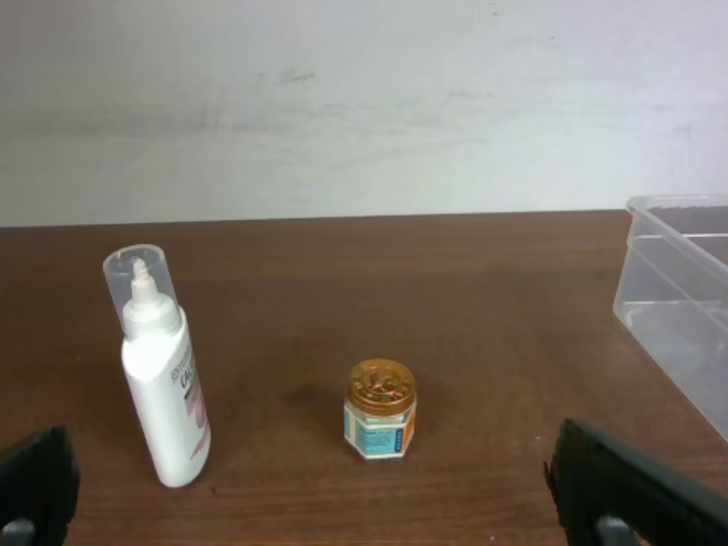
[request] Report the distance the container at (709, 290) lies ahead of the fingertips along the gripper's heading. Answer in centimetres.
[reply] Still 20.0 cm.
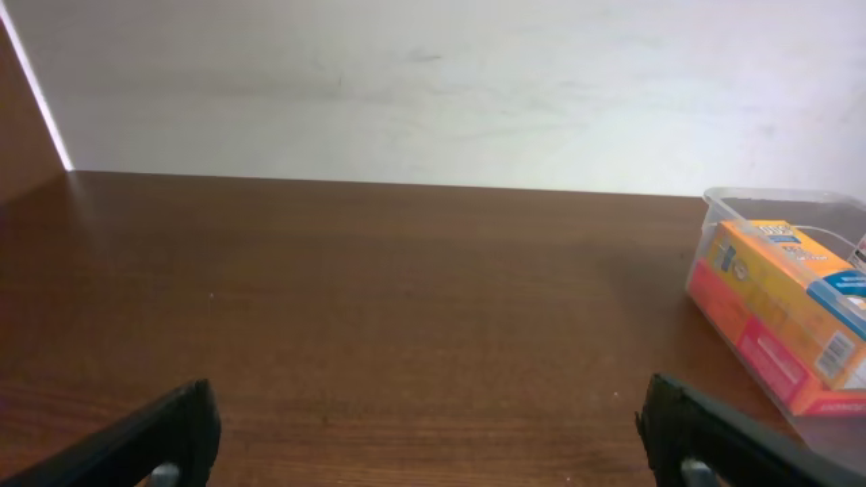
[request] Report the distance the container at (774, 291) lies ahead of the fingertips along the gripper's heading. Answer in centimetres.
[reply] Still 19.3 cm.
